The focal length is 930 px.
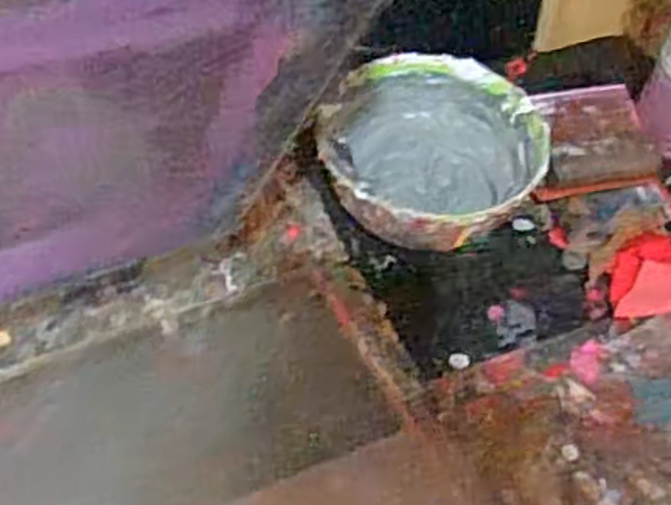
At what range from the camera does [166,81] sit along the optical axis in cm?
37.6

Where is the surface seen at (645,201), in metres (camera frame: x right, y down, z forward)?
(0.252, -0.042, 0.736)

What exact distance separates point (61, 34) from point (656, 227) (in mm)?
550

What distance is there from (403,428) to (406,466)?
0.028 meters

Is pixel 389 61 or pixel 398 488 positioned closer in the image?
pixel 398 488

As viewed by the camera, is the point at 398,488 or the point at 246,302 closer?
the point at 398,488

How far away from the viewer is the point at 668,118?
2.650ft

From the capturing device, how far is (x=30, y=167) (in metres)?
0.414

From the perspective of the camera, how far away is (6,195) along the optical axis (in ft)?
1.424

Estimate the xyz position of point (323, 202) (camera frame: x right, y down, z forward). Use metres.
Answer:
(-0.008, -0.041, 0.756)

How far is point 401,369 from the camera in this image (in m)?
0.655

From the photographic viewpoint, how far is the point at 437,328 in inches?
26.70

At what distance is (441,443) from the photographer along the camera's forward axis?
614mm

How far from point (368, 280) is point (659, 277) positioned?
0.219m

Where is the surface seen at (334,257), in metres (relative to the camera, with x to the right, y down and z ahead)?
(0.001, 0.003, 0.726)

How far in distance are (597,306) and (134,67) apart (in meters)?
0.447

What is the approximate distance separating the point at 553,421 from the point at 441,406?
0.077 m

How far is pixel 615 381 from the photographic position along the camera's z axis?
648mm

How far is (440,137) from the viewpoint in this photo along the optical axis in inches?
29.74

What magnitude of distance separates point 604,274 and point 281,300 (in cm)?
24.8

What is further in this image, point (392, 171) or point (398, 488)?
point (392, 171)
